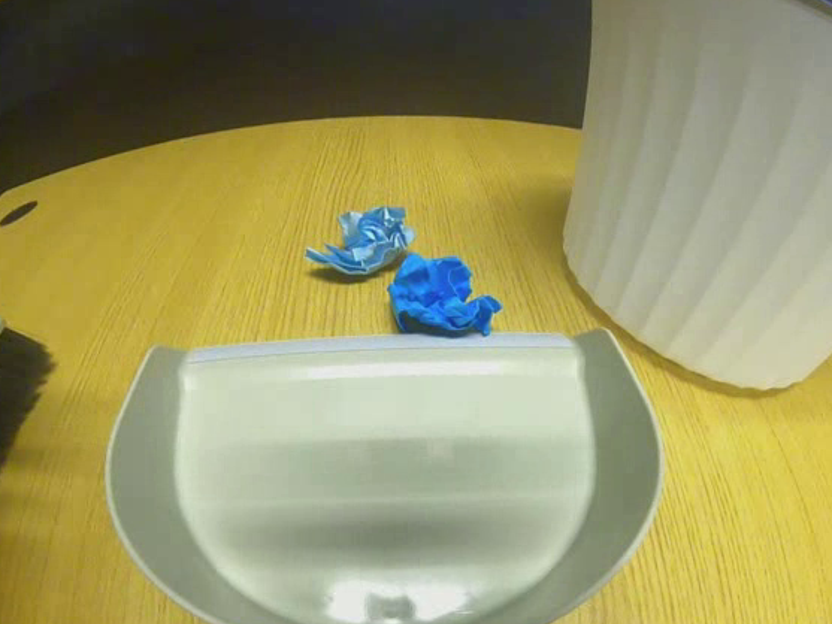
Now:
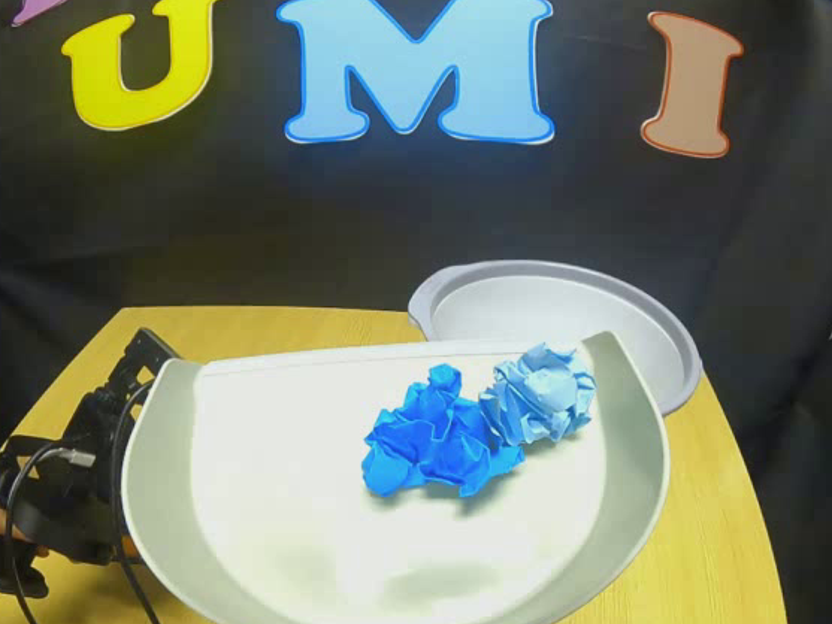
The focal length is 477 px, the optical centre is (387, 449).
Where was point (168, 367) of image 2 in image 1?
moved
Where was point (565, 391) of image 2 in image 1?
moved
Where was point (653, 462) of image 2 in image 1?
moved
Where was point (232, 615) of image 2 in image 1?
moved
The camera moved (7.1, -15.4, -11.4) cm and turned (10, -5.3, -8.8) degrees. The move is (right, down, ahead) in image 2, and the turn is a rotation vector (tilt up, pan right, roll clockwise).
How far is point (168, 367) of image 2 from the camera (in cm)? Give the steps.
Match in image 1: it moved, so can't triangulate
Depth by eye ≈ 18.8 cm
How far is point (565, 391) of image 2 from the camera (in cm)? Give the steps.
Match in image 1: it moved, so can't triangulate
Depth by eye ≈ 17.5 cm
